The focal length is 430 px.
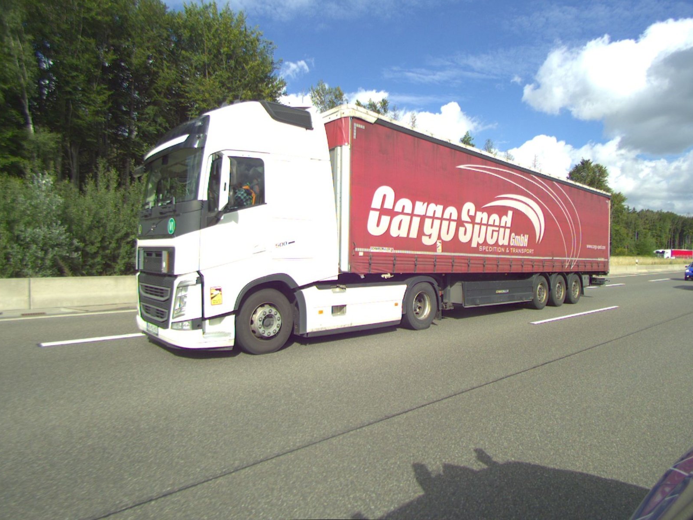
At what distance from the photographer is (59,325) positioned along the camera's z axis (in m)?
8.72

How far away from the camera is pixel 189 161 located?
7.19 m

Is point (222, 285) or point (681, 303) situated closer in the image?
point (222, 285)

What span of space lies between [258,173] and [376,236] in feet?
8.86

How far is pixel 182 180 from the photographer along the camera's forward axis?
7718 millimetres

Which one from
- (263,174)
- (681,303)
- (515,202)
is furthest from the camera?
(681,303)

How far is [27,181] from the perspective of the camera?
24.9 m

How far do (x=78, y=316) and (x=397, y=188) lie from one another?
799 cm

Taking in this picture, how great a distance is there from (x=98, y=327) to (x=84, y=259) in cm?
2019

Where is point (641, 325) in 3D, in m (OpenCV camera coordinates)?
(6.55, 1.39, 9.68)

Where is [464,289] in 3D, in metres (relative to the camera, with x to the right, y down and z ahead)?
(2.84, 0.68, 10.42)

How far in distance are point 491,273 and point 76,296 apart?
37.1 feet

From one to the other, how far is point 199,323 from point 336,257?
245cm

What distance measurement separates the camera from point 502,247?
1105cm

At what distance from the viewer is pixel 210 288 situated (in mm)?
6215

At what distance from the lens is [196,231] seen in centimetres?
649

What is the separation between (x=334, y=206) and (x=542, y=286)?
27.0 feet

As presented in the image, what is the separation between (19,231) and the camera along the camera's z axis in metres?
21.8

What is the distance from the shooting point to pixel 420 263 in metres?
8.79

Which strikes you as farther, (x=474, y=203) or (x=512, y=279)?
(x=512, y=279)

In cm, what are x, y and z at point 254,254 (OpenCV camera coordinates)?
(-138, -8, 636)

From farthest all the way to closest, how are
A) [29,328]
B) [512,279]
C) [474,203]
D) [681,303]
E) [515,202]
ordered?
[681,303]
[512,279]
[515,202]
[474,203]
[29,328]

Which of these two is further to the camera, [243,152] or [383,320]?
[383,320]
